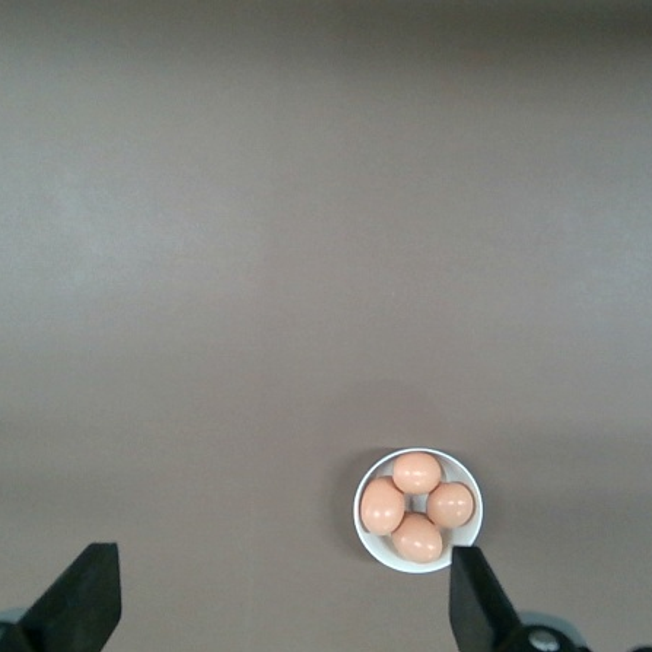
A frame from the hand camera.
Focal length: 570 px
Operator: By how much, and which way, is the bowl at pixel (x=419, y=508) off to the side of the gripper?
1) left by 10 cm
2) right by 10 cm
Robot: 2
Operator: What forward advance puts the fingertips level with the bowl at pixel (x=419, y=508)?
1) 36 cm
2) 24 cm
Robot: 1
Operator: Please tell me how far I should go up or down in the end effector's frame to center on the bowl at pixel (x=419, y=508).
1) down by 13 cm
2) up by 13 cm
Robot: 1
